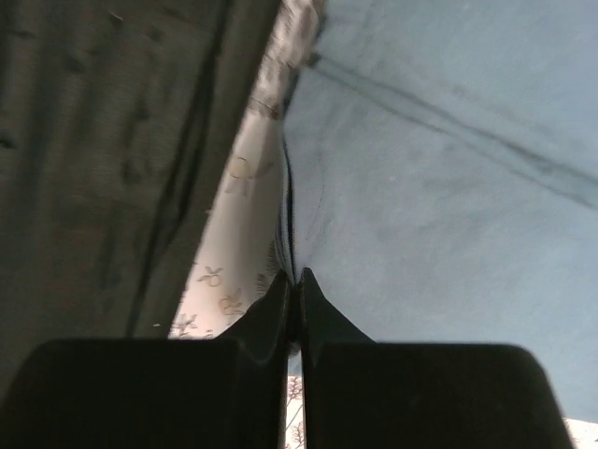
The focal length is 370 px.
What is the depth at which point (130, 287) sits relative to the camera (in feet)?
0.514

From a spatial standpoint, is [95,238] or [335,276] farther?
[335,276]

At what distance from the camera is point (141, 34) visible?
12.6cm

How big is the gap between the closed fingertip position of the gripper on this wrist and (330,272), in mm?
24

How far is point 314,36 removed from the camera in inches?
5.39

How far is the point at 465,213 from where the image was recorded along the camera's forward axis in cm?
17.0

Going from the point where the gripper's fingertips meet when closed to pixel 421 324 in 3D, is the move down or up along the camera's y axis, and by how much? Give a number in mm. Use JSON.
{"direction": "down", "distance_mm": 29}

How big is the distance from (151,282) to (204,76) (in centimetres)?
8.7

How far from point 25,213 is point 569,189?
23.7 cm

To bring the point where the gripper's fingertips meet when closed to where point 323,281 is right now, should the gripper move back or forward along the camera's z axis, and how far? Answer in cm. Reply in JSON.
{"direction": "forward", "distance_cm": 1.9}

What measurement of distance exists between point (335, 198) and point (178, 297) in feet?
0.268

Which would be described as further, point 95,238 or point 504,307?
point 504,307

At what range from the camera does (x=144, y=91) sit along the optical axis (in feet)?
0.434

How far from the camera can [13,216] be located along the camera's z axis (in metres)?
0.138

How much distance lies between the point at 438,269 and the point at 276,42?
124 millimetres

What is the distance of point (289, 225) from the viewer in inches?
6.03

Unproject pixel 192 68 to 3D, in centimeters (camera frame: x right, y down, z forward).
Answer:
(-3.9, -5.8, 13.3)

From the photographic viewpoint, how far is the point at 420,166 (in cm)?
15.8

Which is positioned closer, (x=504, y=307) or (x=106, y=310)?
(x=106, y=310)

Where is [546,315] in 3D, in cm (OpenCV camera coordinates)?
(13.6, 4.8, 20.0)

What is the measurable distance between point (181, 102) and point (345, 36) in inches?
2.59

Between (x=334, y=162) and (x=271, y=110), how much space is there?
1.27 inches

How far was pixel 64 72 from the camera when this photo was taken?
12.6 centimetres

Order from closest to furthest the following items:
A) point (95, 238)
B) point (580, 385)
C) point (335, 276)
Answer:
point (95, 238) → point (335, 276) → point (580, 385)

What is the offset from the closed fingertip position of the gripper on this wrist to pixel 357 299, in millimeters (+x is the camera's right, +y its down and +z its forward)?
(29, 15, 25)

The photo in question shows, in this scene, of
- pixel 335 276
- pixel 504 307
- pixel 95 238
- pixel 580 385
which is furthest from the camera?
pixel 580 385

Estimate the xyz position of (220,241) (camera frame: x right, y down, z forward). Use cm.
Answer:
(-3.4, 0.6, 15.7)
